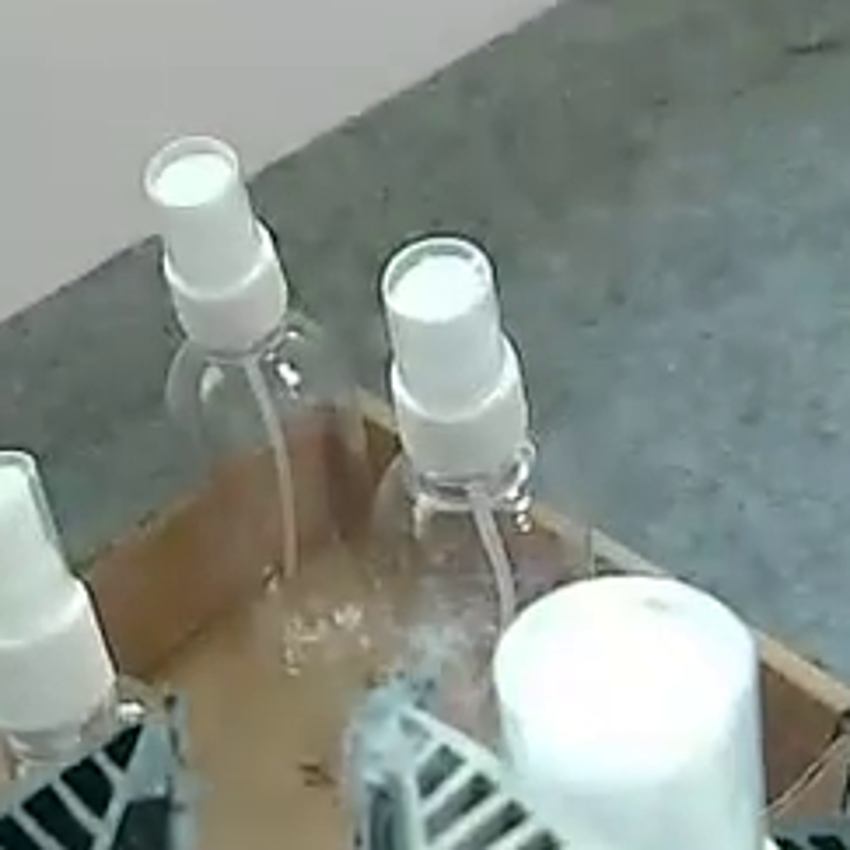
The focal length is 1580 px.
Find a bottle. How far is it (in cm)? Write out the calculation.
Position in the image: (264, 400)
Endpoints: (182, 430), (341, 358)
Span in pixels = sqrt((341 - 182)^2 + (430 - 358)^2) = 175 px
Physical span ≈ 3.8 cm
Distance = focal length * physical span / span in pixels = 1580 * 3.8 / 175 = 34.3 cm
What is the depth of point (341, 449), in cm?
39.4
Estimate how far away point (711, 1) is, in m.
0.563
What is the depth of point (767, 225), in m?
0.470
